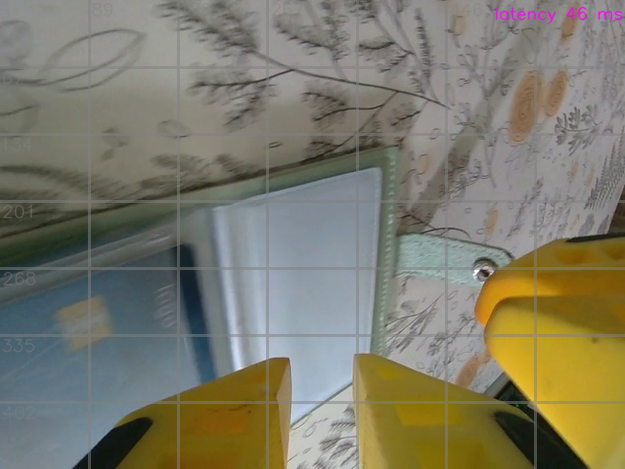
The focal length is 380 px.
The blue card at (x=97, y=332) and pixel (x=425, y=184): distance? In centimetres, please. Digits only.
13.7
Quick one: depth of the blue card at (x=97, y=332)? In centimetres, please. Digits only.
8.3
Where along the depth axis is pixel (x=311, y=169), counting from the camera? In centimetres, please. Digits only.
11.5
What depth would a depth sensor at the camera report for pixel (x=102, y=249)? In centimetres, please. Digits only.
7.9
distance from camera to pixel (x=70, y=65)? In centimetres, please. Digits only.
7.3
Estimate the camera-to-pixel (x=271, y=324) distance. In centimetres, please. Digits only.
12.2
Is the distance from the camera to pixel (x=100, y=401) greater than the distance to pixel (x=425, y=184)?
No
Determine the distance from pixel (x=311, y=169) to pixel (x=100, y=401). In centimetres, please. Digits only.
8.1
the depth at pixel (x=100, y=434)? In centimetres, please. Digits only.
9.1
